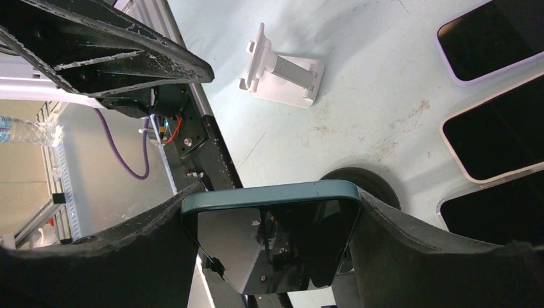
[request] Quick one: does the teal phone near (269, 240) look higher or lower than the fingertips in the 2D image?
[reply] In the 2D image, the teal phone near (269, 240) appears lower than the fingertips.
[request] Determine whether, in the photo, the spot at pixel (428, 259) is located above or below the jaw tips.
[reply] The spot at pixel (428, 259) appears below the jaw tips in the photo.
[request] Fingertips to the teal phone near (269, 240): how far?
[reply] My estimate: 0.034 m.
